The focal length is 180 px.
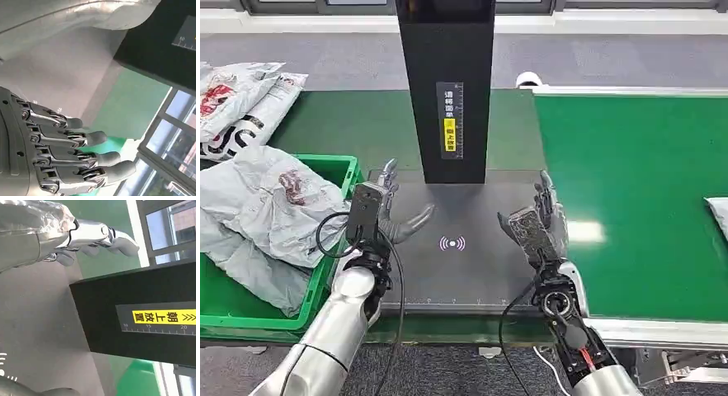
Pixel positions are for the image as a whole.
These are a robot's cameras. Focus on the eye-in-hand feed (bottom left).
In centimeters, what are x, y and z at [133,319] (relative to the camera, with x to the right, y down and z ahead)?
(5.1, 3.2, 25.3)

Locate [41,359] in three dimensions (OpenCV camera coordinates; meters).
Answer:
(-0.084, 0.090, 0.256)

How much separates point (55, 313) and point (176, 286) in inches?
7.25

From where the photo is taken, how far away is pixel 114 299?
263mm

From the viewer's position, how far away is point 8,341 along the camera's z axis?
0.221m

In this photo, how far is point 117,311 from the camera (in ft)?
0.871

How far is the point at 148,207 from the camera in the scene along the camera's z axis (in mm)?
2150

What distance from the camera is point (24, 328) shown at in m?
0.240

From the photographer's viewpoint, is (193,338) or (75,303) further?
(75,303)

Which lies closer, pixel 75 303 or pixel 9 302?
pixel 9 302

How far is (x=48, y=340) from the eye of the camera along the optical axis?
268 mm

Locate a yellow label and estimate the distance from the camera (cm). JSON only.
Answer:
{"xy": [167, 317], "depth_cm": 22.1}

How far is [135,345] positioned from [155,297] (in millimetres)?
87

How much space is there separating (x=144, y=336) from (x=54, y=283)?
0.541 feet

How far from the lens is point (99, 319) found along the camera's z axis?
29.3cm

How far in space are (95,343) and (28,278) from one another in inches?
6.35

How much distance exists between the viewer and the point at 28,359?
0.240 meters
